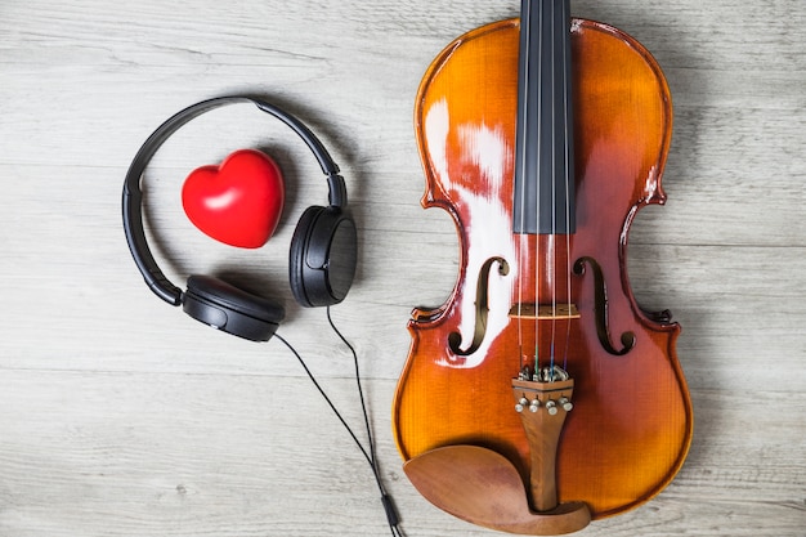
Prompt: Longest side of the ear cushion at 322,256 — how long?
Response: 7.1cm

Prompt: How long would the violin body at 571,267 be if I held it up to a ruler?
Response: 32.9cm

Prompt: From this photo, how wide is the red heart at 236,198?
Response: 7.5cm

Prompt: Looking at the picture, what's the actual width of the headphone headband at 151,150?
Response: 15.2cm

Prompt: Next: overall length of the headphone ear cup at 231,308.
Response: 7.0cm

